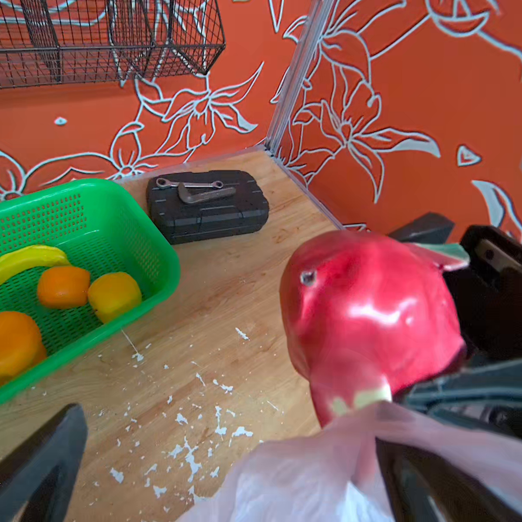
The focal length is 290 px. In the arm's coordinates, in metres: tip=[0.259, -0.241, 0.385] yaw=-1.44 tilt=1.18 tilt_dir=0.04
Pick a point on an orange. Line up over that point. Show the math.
Orange: pixel (63, 281)
Going straight down, the gripper lands at: (162, 493)
Error right in the image: about -0.176 m
Error up in the image: about 0.224 m
Image right, in the arm's axes = (cos(yaw), sin(yaw)) = (cos(-1.44), sin(-1.44)) = (0.130, -0.991)
Image up, in the arm's axes = (-sin(yaw), cos(yaw)) = (0.991, 0.130)
Move = error right * image right + error up * image up = -0.176 * (0.130, -0.991) + 0.224 * (0.991, 0.130) = (0.199, 0.204) m
Target = tip + move = (0.259, -0.241) + (0.199, 0.204) = (0.458, -0.037) m
Length of the move = sqrt(0.199^2 + 0.204^2) = 0.285 m
Lined up before the move (within 0.02 m)? 0.285 >= 0.02, so no
